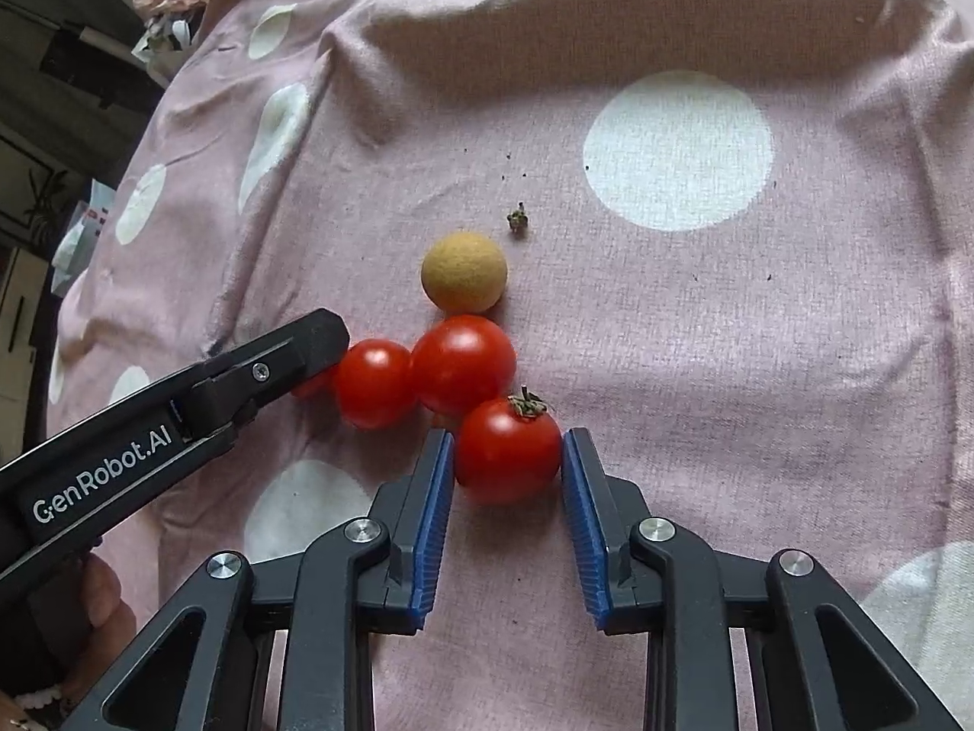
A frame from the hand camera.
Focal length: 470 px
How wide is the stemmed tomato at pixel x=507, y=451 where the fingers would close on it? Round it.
1 inch.
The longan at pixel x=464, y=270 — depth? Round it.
5 inches.
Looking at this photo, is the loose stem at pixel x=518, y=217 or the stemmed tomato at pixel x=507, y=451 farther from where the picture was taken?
The loose stem.
